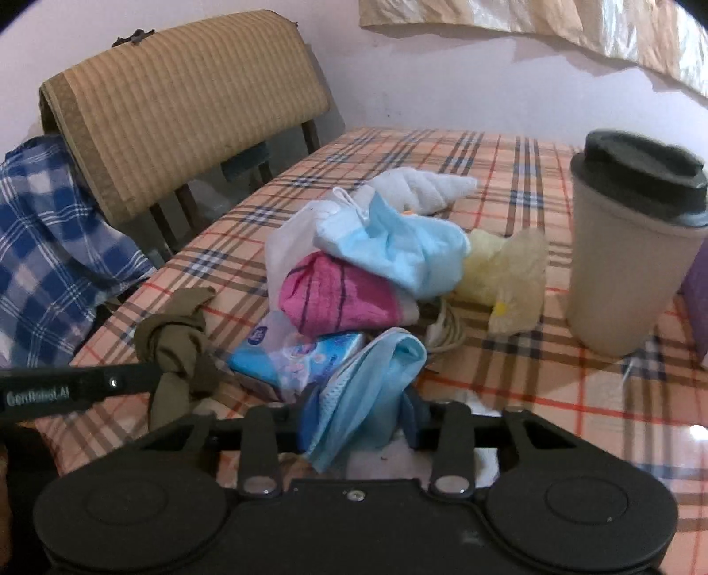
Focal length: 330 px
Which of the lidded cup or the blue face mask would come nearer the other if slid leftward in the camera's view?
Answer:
The lidded cup
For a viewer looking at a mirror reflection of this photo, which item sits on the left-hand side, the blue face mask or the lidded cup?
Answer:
The lidded cup
